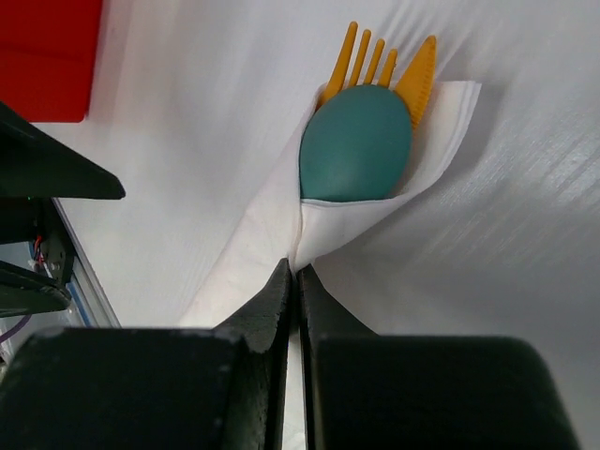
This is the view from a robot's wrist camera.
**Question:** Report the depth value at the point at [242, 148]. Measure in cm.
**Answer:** Around 19 cm.

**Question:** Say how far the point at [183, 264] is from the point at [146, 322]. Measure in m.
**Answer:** Best guess: 0.09 m.

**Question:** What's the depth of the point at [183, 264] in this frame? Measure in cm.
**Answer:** Close to 25 cm.

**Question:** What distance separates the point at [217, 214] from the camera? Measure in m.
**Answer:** That's 0.21 m.

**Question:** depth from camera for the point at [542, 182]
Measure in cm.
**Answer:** About 11 cm.

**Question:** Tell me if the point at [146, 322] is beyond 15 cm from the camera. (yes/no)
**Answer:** yes

